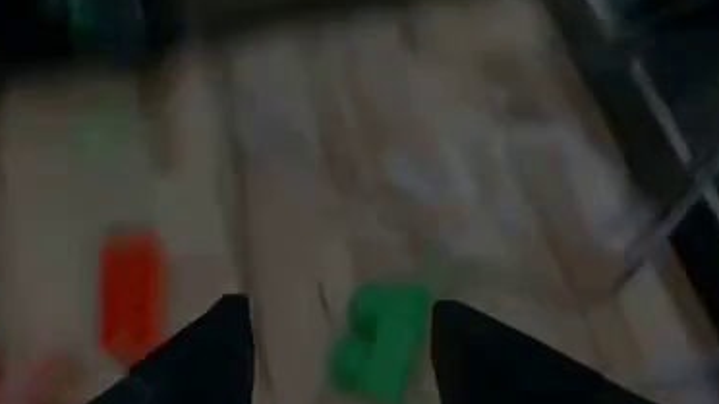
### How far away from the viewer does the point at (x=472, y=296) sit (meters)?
It's roughly 0.361 meters from the lens.

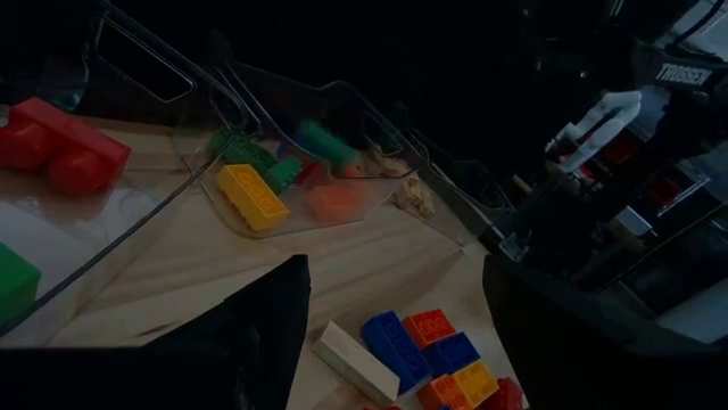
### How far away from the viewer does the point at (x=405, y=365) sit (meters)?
It's roughly 0.320 meters from the lens.

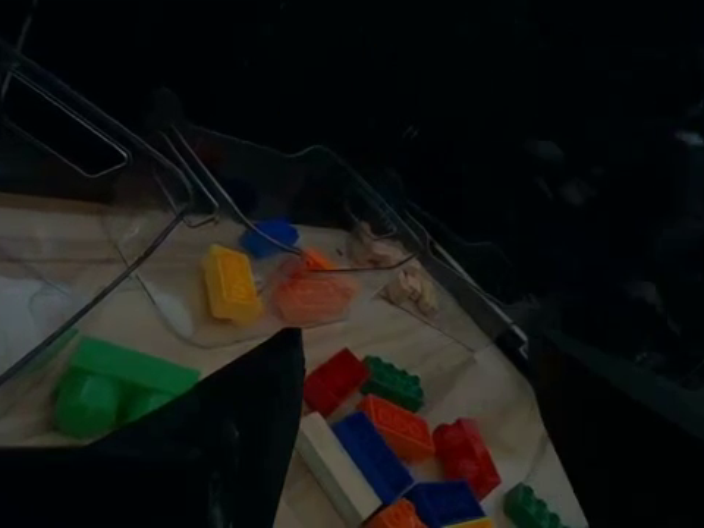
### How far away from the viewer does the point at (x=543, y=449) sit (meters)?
It's roughly 0.585 meters from the lens.

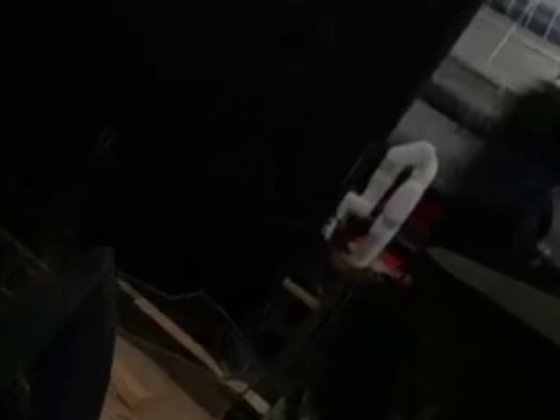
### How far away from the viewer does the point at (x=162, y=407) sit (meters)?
It's roughly 0.714 meters from the lens.

